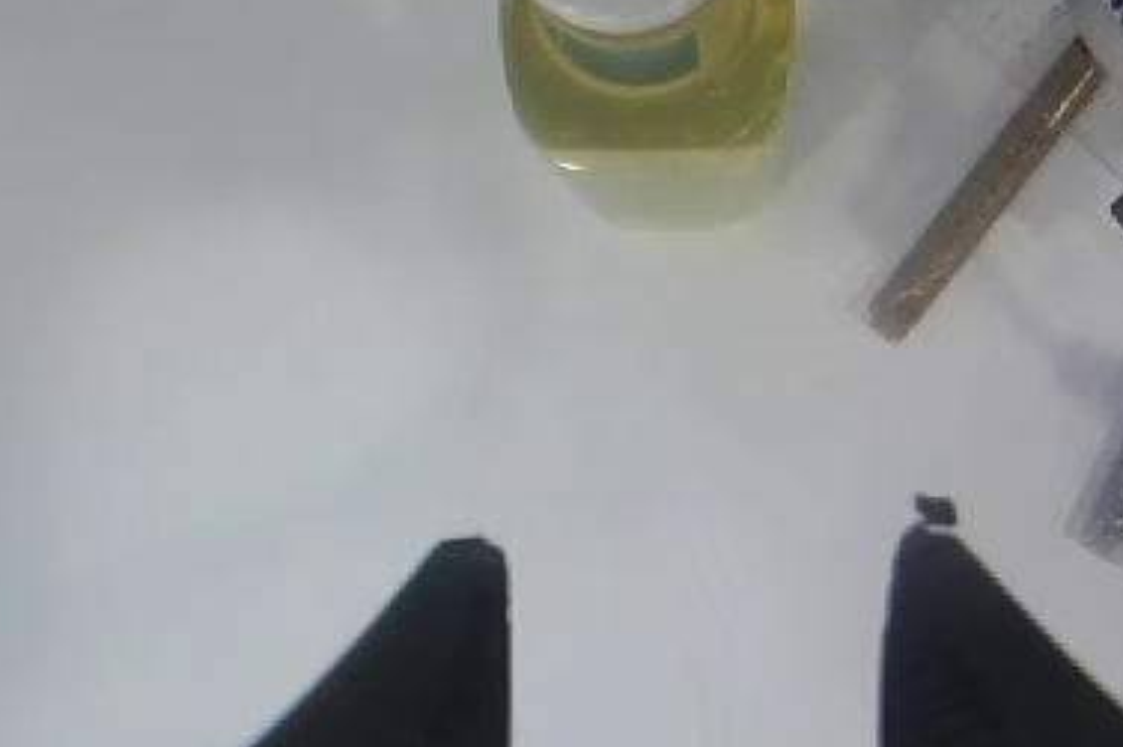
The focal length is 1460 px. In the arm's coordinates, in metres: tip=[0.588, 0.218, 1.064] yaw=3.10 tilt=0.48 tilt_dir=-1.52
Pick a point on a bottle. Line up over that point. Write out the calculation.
Bottle: pixel (650, 19)
Where the gripper would land: (731, 483)
Error right in the picture ≈ -0.011 m
Error up in the picture ≈ 0.083 m
Picture right, in the arm's axes = (cos(yaw), sin(yaw)) = (cos(3.10), sin(3.10)) = (-0.999, 0.042)
Picture up, in the arm's axes = (-sin(yaw), cos(yaw)) = (-0.042, -0.999)
Move = error right × picture right + error up × picture up = -0.011 × (-0.999, 0.042) + 0.083 × (-0.042, -0.999) = (0.008, -0.083) m
New position = tip + move = (0.588, 0.218) + (0.008, -0.083) = (0.596, 0.135) m
Length of the move = √(0.008² + (-0.083)²) = 0.083 m
Lined up before moving (within 0.02 m)? 0.083 ≥ 0.02, so no
